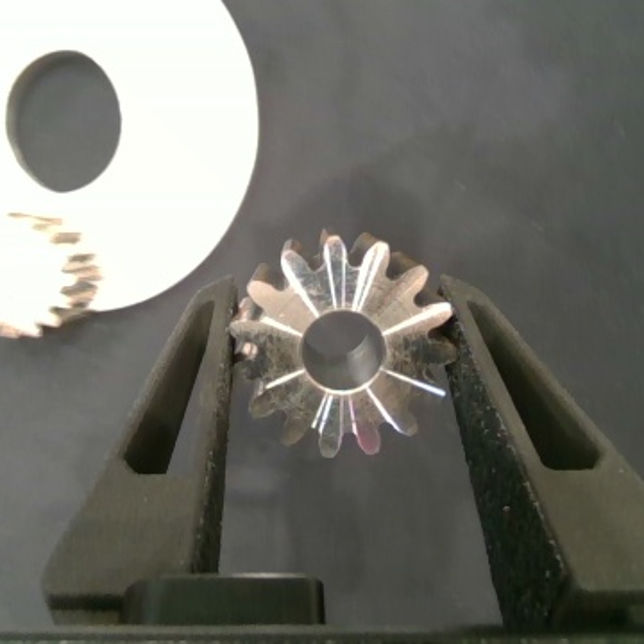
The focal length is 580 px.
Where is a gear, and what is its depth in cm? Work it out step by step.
Pixel: (319, 376)
Edge pixels: (239, 349), (446, 340)
Apparent size = √((446 - 239)² + (349 - 340)²) = 207 px
Real size ≈ 3.8 cm
Depth = focal length · real size / apparent size = 580 · 3.8 / 207 = 10.6 cm
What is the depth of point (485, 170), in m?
0.20
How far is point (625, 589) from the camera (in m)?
0.06
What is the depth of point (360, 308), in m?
0.10
